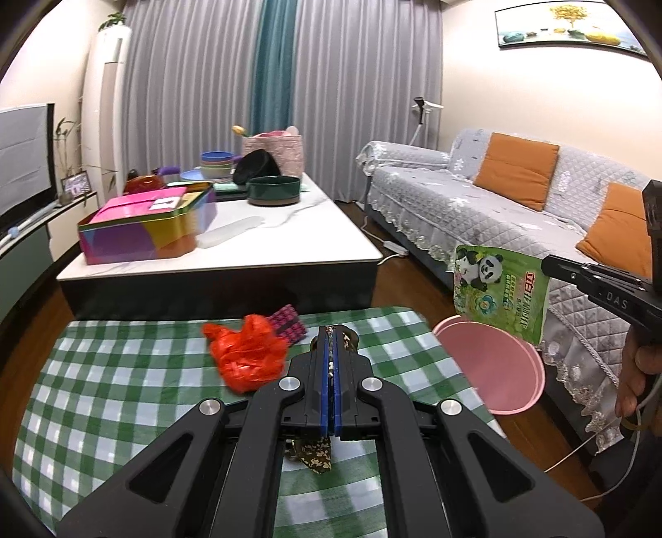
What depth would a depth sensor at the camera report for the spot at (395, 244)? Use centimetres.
142.8
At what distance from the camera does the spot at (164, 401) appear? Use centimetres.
23.2
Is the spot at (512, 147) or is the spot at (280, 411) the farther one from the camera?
spot at (512, 147)
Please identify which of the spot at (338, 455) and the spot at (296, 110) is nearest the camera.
spot at (338, 455)
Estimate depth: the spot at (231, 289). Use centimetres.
35.0
